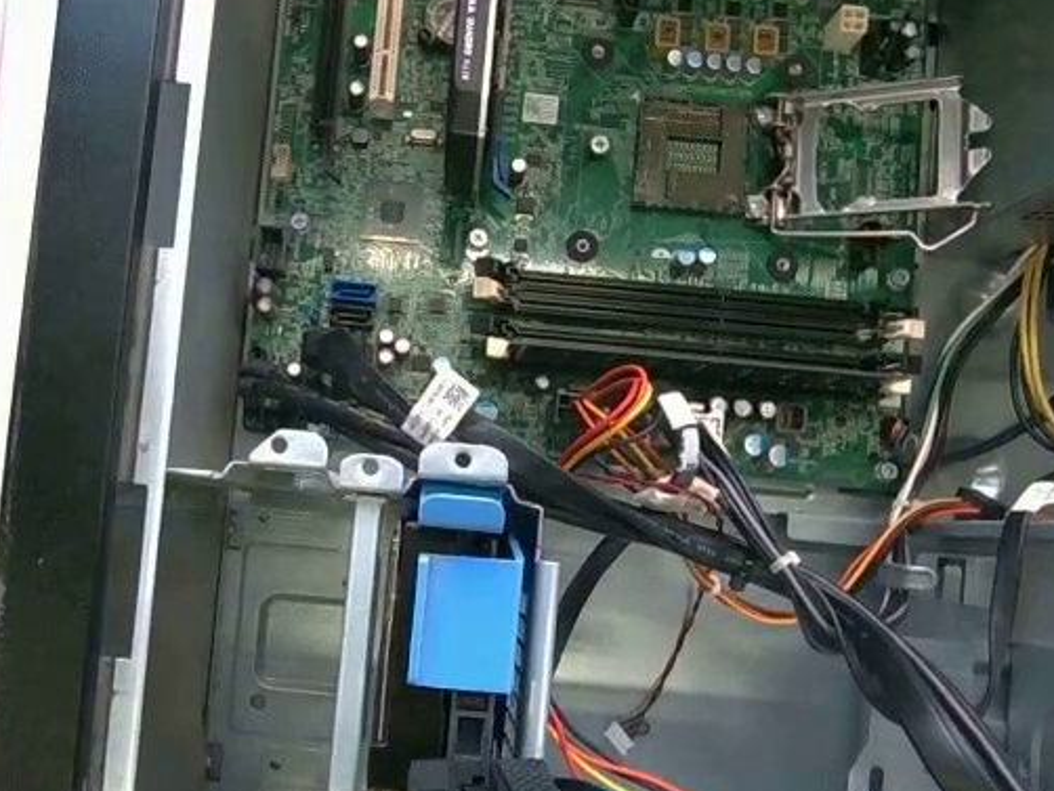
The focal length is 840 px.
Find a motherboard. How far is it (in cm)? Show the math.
Position in the image: (532, 164)
Edge pixels: (263, 191), (913, 231)
Size in the image = sqrt((913 - 263)^2 + (231 - 191)^2) = 651 px
True size: about 24.0 cm
Distance = focal length * true size / size in the image = 840 * 24.0 / 651 = 31.0 cm
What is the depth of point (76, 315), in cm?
14.9
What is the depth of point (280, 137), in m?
0.310
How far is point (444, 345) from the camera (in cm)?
30.7
